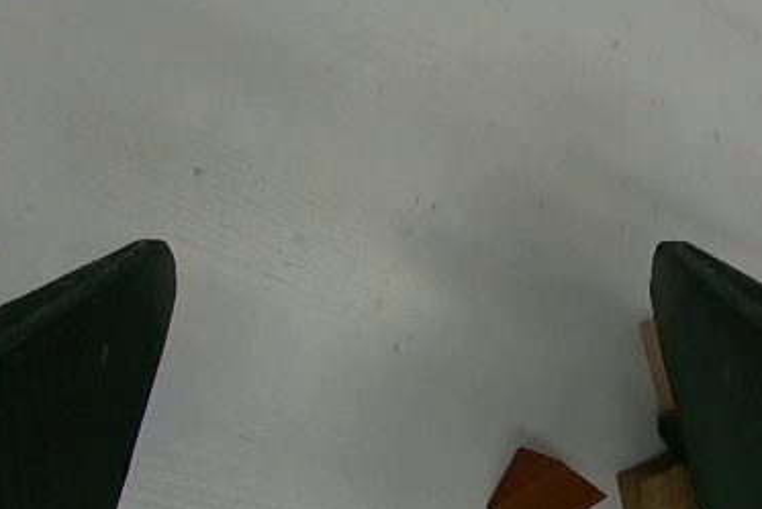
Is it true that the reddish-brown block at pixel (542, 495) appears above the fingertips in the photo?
Nope.
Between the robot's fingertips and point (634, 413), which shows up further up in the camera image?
The robot's fingertips.
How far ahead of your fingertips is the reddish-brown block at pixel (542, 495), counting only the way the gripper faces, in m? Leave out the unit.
0.035
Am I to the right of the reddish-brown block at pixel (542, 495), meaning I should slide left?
Nope.
